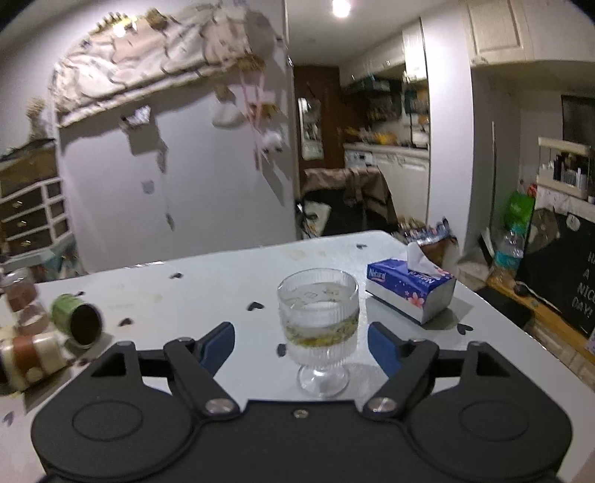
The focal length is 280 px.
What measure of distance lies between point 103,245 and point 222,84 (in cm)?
92.8

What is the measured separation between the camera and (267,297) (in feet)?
1.510

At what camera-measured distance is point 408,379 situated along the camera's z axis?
2.58 inches

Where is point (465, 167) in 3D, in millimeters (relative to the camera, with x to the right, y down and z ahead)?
(981, -547, 1406)

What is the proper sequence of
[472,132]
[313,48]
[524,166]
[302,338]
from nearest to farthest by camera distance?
1. [302,338]
2. [472,132]
3. [524,166]
4. [313,48]

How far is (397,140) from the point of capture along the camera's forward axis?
104.57 inches

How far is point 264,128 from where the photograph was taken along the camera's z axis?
1.082 meters

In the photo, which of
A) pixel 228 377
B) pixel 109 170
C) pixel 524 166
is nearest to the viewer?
pixel 228 377

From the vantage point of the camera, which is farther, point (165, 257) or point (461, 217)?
point (461, 217)

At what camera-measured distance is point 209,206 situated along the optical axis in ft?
3.836

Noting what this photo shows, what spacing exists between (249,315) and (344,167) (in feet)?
10.500

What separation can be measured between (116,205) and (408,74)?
7.025 ft

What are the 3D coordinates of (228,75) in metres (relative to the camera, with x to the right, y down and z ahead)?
(-0.315, -0.768, 0.948)

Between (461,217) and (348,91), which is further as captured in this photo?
(348,91)

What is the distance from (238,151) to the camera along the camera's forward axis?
3.630ft

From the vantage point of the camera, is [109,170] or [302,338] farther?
[109,170]

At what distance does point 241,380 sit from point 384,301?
251 millimetres

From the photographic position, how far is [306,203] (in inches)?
50.36

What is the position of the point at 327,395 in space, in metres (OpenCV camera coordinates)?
(0.025, 0.147, 0.269)

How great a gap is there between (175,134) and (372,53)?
2.209 metres

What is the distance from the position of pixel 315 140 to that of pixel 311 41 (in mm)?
1361

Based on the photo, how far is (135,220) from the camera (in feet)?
3.595

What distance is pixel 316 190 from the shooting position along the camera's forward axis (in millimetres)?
1235
